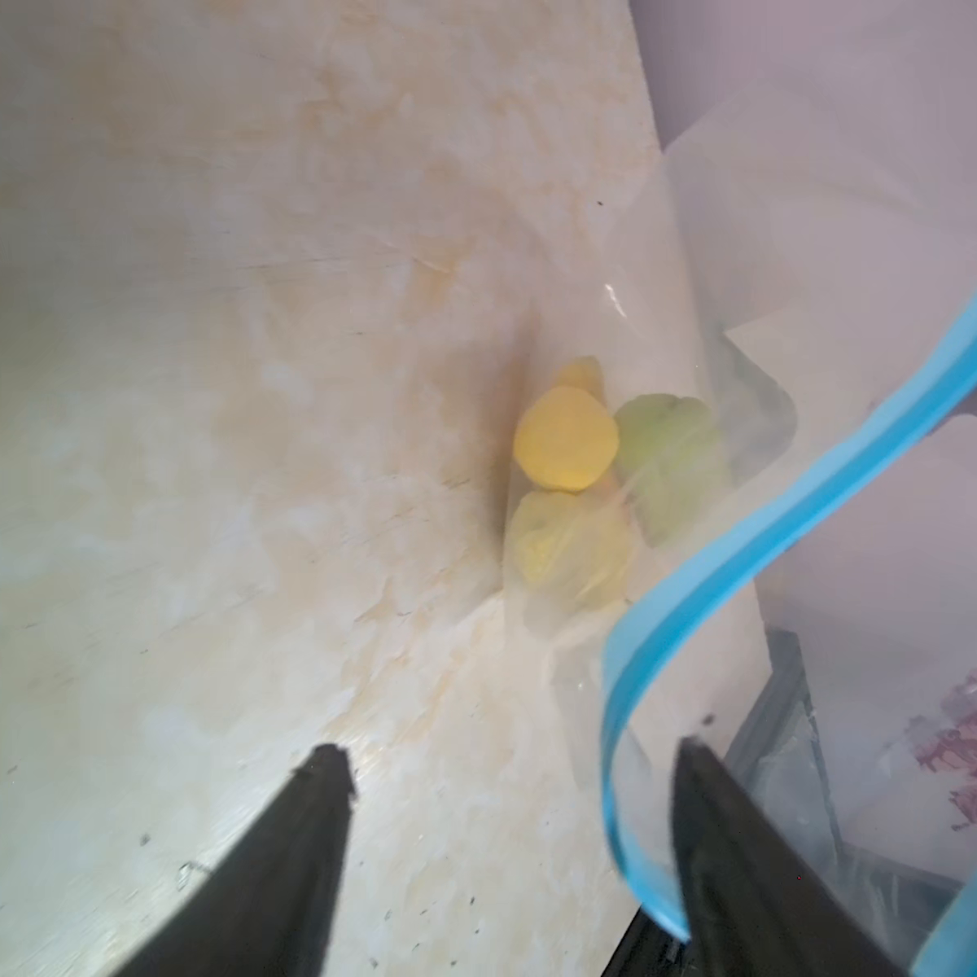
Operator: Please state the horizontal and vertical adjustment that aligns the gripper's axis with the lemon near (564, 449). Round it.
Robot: right by 4 centimeters, then down by 4 centimeters
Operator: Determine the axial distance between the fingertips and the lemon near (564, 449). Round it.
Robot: about 21 centimeters
